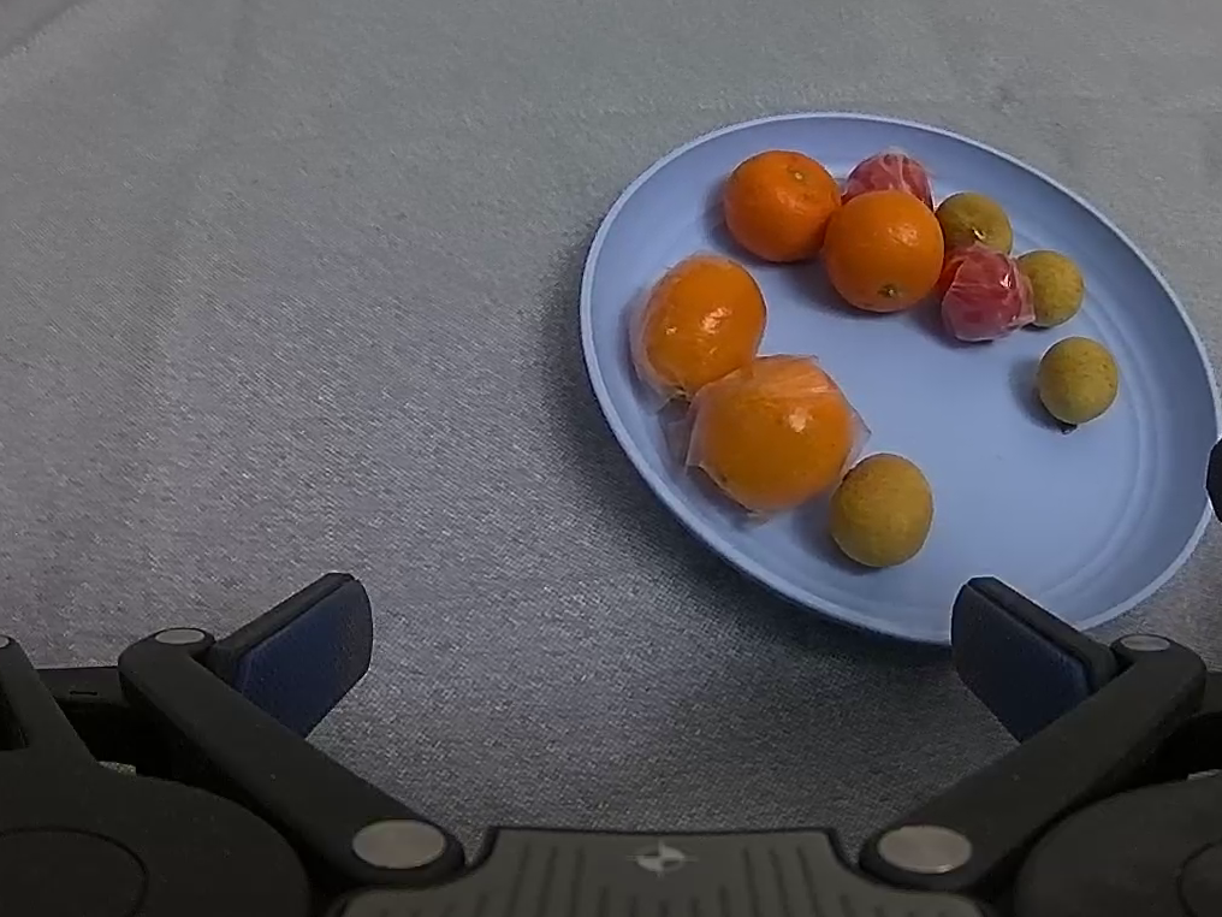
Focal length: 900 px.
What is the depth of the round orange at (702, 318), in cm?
25.4
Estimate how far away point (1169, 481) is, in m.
0.239
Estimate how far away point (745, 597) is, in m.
0.220
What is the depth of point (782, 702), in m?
0.204
